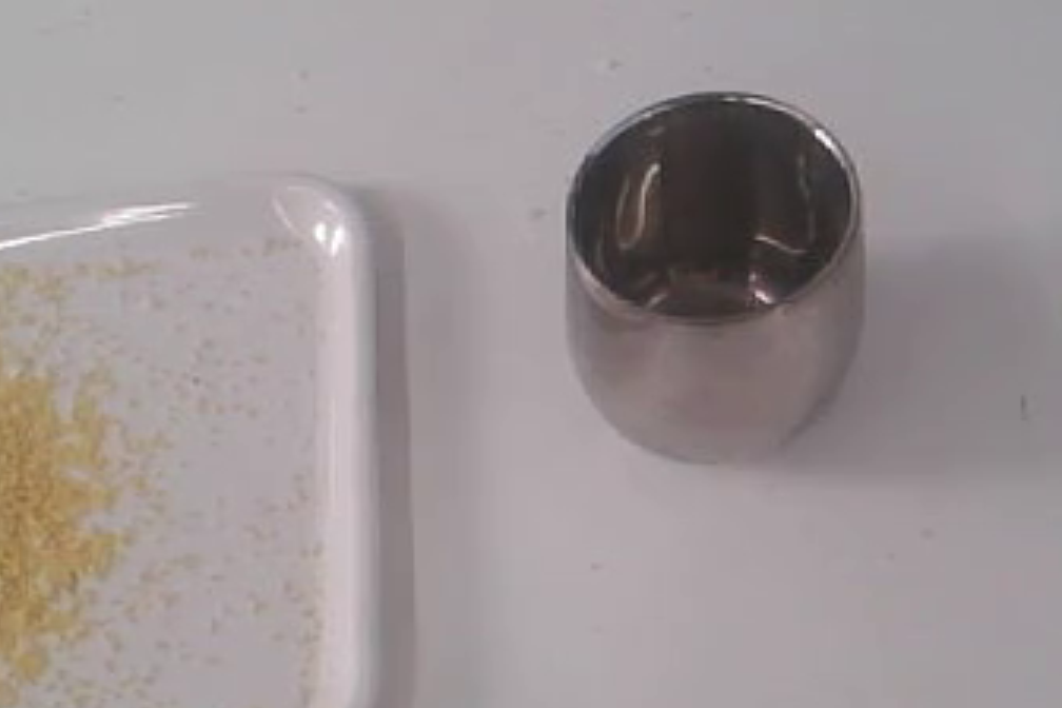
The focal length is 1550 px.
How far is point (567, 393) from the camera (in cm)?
44.7
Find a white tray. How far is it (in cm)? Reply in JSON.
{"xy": [225, 662], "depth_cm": 42.5}
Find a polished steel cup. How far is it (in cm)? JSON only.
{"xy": [715, 203], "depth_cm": 40.9}
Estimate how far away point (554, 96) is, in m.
0.50
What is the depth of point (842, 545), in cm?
41.3
